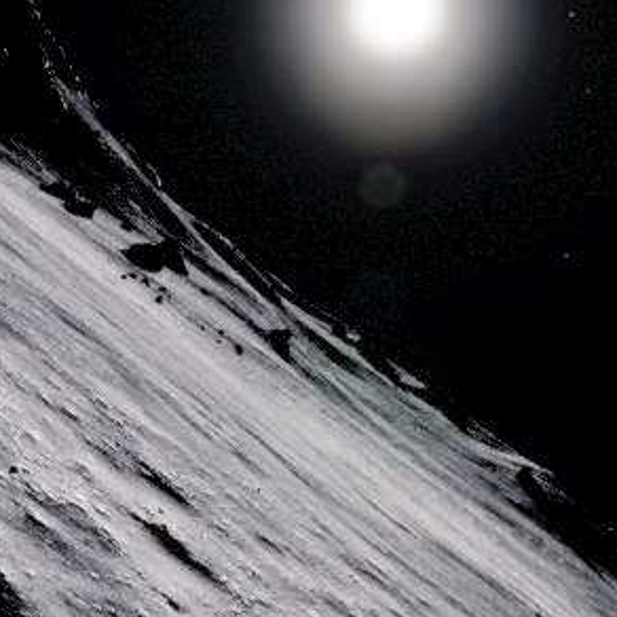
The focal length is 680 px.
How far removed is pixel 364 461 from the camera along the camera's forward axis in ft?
76.1

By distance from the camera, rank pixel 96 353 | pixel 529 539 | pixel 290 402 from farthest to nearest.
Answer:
pixel 529 539
pixel 290 402
pixel 96 353

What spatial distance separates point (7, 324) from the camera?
6.39 metres

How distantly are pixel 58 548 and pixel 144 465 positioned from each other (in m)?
2.30

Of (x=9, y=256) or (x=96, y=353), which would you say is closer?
(x=96, y=353)

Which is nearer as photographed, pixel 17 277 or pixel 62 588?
pixel 62 588

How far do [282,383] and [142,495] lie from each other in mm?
23200

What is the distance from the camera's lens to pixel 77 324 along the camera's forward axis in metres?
9.21

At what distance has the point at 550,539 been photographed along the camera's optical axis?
2721 inches

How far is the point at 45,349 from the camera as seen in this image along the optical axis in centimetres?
659

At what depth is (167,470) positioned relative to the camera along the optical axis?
594 centimetres

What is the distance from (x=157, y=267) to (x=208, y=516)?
104 feet

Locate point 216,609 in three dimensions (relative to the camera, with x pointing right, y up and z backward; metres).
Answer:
(-0.47, -1.61, -3.97)

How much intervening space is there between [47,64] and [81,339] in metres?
64.4

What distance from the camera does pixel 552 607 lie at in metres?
23.4

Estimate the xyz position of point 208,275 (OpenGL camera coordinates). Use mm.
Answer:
(-8105, 3024, -57728)

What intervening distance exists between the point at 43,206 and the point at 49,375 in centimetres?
2446

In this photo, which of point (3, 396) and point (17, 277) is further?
point (17, 277)

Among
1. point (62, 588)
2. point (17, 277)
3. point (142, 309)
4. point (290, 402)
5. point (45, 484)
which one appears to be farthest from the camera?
point (290, 402)

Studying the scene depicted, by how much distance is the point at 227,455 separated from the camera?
8639mm

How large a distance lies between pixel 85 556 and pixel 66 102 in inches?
2749

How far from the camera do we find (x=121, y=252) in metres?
33.0

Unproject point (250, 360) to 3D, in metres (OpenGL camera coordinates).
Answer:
(-2.16, -1.90, -27.60)
